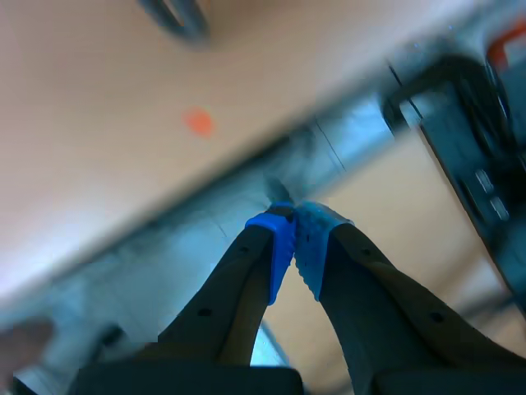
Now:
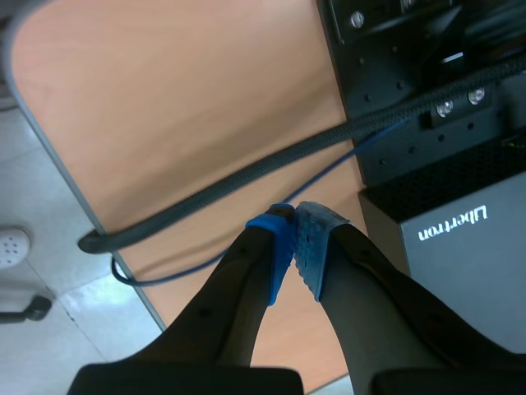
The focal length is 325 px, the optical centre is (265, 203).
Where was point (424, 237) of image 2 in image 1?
out of view
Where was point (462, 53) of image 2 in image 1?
out of view
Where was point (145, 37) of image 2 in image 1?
hidden
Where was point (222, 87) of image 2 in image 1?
hidden
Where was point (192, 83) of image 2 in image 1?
hidden
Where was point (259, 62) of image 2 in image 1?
[429, 261]
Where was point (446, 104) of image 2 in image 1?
out of view
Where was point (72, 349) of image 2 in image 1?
out of view
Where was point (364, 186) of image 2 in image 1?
out of view
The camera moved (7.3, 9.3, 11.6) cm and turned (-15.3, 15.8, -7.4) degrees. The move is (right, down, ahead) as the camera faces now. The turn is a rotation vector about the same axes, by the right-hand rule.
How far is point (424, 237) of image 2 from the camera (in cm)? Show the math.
In image 1: out of view, so can't triangulate
Estimated depth ≈ 24.8 cm
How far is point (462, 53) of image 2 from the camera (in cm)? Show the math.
In image 1: out of view, so can't triangulate
Estimated depth ≈ 25.9 cm
